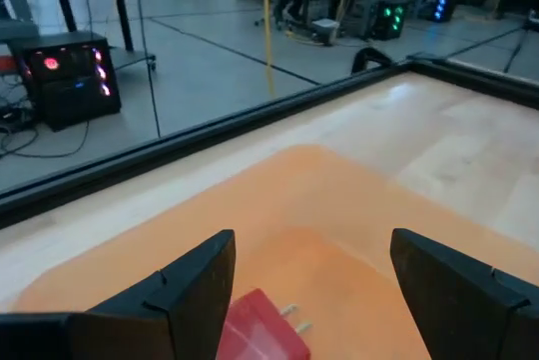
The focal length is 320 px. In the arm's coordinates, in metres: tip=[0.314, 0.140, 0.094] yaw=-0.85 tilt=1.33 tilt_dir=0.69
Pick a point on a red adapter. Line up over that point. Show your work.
Red adapter: at (260, 327)
Spot straight below the gripper: (288, 350)
Offset right in the image ≈ -0.013 m
Offset up in the image ≈ 0.010 m
Image right, in the arm's axes = (cos(yaw), sin(yaw)) = (cos(-0.85), sin(-0.85)) = (0.660, -0.751)
Image up, in the arm's axes = (-sin(yaw), cos(yaw)) = (0.751, 0.660)
Move = offset right × image right + offset up × image up = -0.013 × (0.660, -0.751) + 0.010 × (0.751, 0.660) = (-0.001, 0.016) m
New position = tip + move = (0.314, 0.140) + (-0.001, 0.016) = (0.313, 0.156) m
Distance to move = √((-0.001)² + 0.016²) = 0.016 m
Lined up before the move (within 0.02 m)? 0.016 < 0.02, so yes
